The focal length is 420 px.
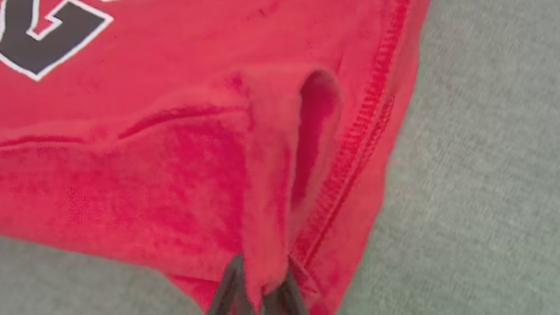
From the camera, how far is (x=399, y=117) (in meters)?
0.159

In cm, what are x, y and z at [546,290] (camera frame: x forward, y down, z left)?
(13.0, 4.1, -8.3)

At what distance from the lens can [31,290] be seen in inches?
5.26

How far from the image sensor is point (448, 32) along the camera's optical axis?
0.187 m

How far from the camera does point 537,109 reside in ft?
0.543

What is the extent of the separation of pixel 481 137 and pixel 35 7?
197mm

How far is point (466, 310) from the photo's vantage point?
0.418 ft

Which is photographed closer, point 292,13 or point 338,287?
point 338,287

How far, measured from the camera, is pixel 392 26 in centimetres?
16.4

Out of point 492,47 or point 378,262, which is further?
point 492,47

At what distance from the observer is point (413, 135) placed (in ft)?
0.519

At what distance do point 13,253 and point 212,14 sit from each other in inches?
4.87

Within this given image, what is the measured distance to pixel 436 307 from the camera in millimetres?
128

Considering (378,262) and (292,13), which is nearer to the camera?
(378,262)

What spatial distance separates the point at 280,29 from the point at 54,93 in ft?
0.310

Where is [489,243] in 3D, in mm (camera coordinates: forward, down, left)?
(138, 28, -68)

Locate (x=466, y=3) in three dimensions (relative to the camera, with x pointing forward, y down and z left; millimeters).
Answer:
(197, -69, -83)

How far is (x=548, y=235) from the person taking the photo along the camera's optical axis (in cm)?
13.9

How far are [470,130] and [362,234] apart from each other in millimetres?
62

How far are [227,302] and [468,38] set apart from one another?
0.158 meters

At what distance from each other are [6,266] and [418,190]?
148mm
